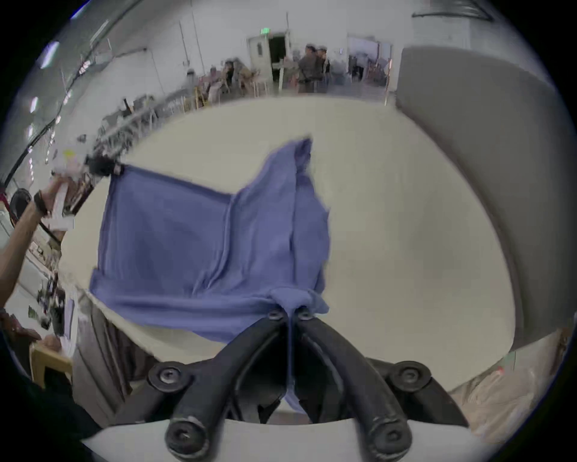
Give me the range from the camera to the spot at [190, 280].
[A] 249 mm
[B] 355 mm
A
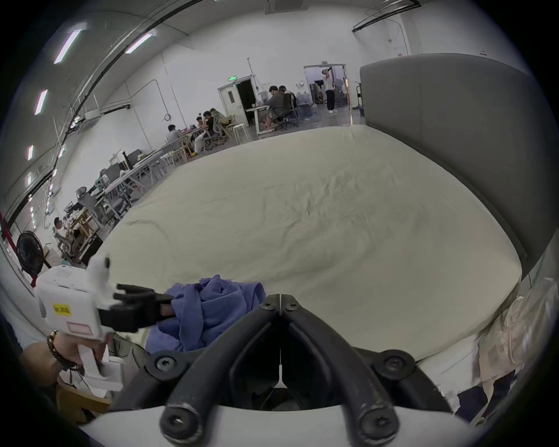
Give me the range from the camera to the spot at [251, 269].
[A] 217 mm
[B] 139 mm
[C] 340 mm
C
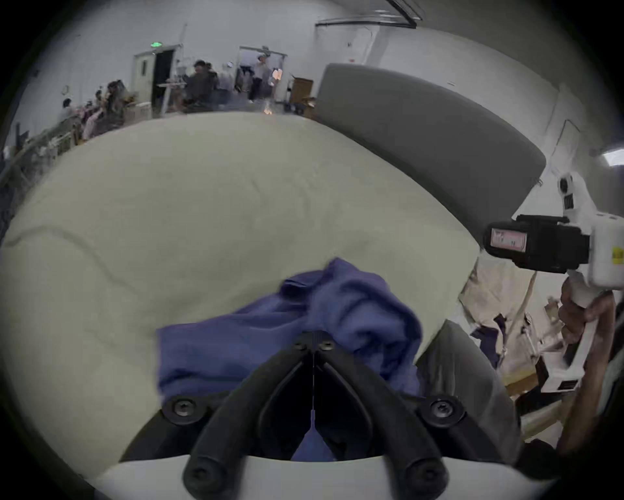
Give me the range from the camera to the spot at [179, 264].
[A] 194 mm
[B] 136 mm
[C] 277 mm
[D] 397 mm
A
